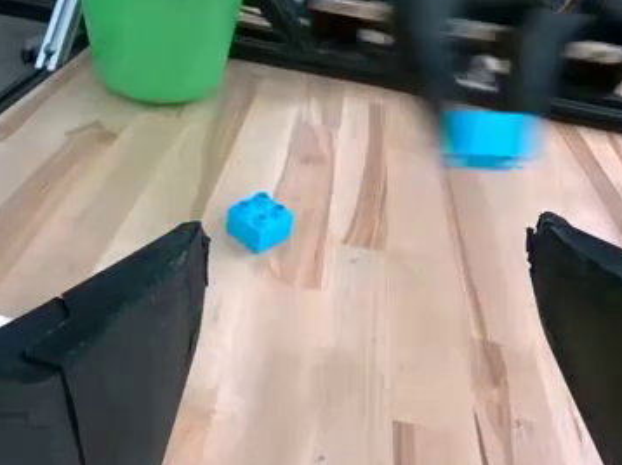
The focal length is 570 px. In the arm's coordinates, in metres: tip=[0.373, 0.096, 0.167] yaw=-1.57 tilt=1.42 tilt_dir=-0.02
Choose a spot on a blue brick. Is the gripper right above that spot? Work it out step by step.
Blue brick: pixel (261, 219)
Spot straight below the gripper: below the picture
Gap right in the picture ≈ -0.033 m
Gap up in the picture ≈ 0.213 m
Picture right, in the arm's axes = (cos(yaw), sin(yaw)) = (cos(-1.57), sin(-1.57)) = (0.001, -1.000)
Picture up, in the arm's axes = (-sin(yaw), cos(yaw)) = (1.000, 0.001)
Move = gap right · picture right + gap up · picture up = -0.033 · (0.001, -1.000) + 0.213 · (1.000, 0.001) = (0.213, 0.033) m
Goal = tip + move = (0.373, 0.096) + (0.213, 0.033) = (0.586, 0.129) m
Length of the move = √(0.213² + 0.033²) = 0.216 m
Lined up (within 0.02 m)? 0.216 ≥ 0.02, so no
